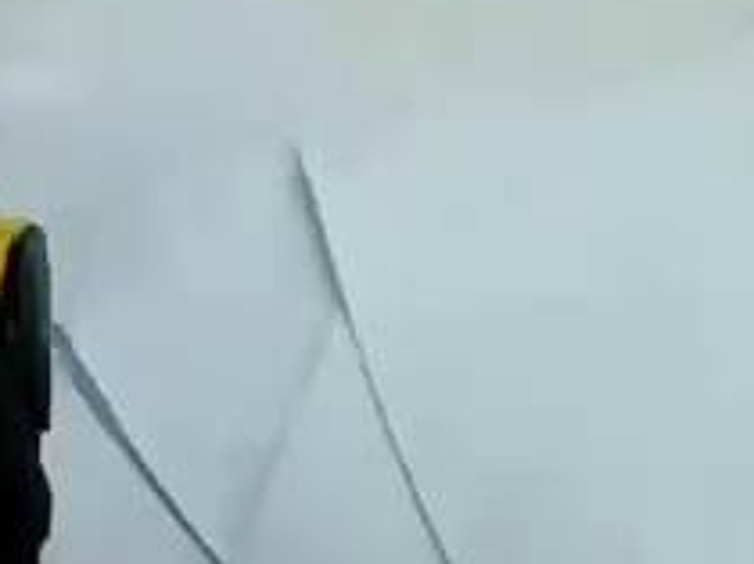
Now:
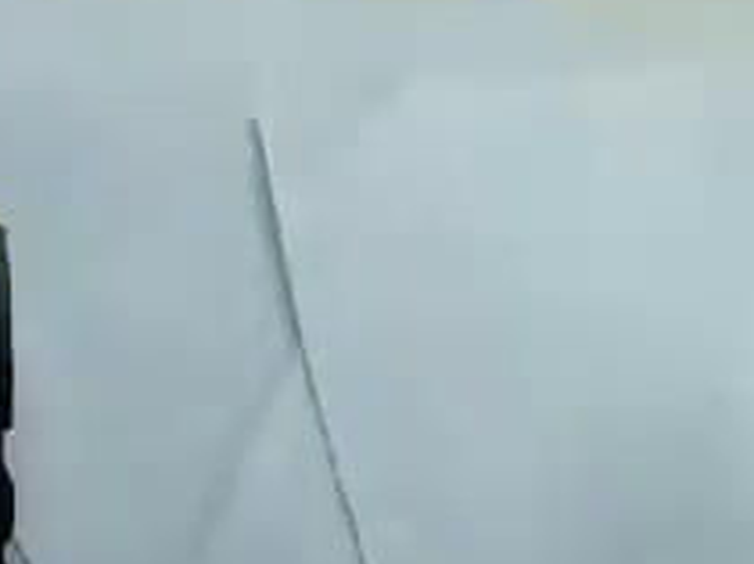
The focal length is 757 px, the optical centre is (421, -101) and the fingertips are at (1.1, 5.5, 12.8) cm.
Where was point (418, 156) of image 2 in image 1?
[419, 175]
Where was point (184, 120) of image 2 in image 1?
[210, 140]
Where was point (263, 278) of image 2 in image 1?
[302, 278]
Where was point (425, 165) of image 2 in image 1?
[425, 183]
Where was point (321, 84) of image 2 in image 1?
[329, 116]
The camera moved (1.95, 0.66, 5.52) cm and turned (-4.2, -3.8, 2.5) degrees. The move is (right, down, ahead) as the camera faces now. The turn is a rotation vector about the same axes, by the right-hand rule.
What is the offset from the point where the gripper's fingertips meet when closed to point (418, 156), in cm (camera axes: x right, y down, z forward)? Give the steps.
In image 1: (419, 175)
Lens distortion: small
Without the rotation = (419, 175) rotated by (4.2, 3.8, -2.5) degrees = (479, 113)
Shift in x = 479 - 418 = 61 px
Pixels from centre = 479 - 421 = 58 px
Depth = (focal length * move right - pixels from centre * move ahead) / shift = (757 * 1.95 - 58 * 5.52) / 61 = (1476.15 - 320.16) / 61 = 1155.99 / 61 = 19.0 cm
Right of the camera: about -0.1 cm
Down from the camera: about 6.7 cm
From the fingertips = (right, down, depth) - fingertips = (-0.1, 6.7, 19.0) - (1.1, 5.5, 12.8) = (-1.2, 1.2, 6.2) cm
Between the fingers? no
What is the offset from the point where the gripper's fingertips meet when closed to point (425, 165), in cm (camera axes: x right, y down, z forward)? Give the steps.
In image 1: (425, 183)
Lens distortion: small
Without the rotation = (425, 183) rotated by (4.2, 3.8, -2.5) degrees = (486, 121)
Shift in x = 486 - 425 = 61 px
Pixels from centre = 486 - 421 = 65 px
Depth = (focal length * move right - pixels from centre * move ahead) / shift = (757 * 1.95 - 65 * 5.52) / 61 = (1476.15 - 358.8) / 61 = 1117.35 / 61 = 18.3 cm
Right of the camera: about 0.1 cm
Down from the camera: about 6.8 cm
From the fingertips = (right, down, depth) - fingertips = (0.1, 6.8, 18.3) - (1.1, 5.5, 12.8) = (-1.0, 1.3, 5.5) cm
Between the fingers? no
